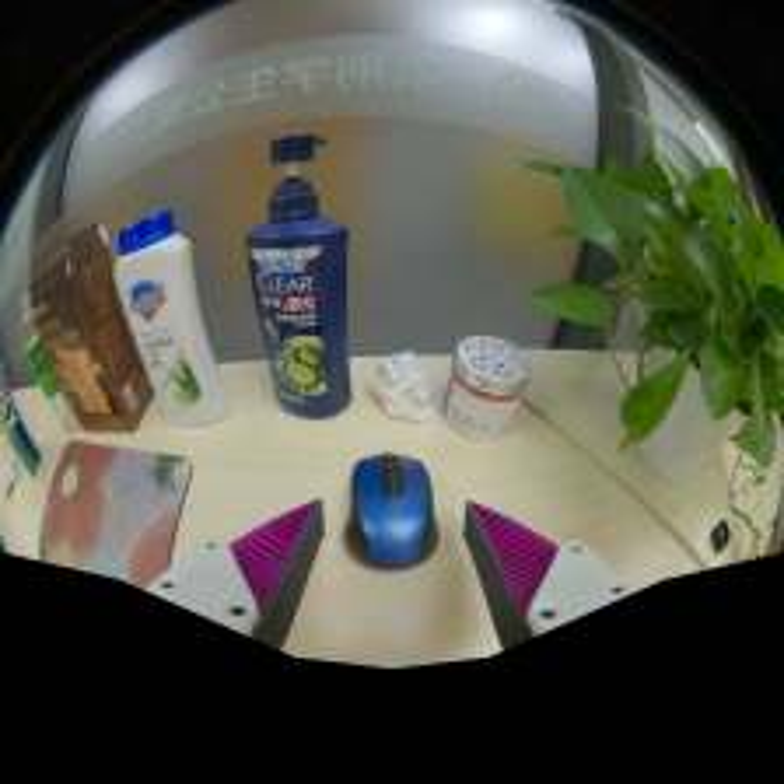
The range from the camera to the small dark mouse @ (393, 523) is 17.0 cm.
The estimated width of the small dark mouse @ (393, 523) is 4.9 cm.
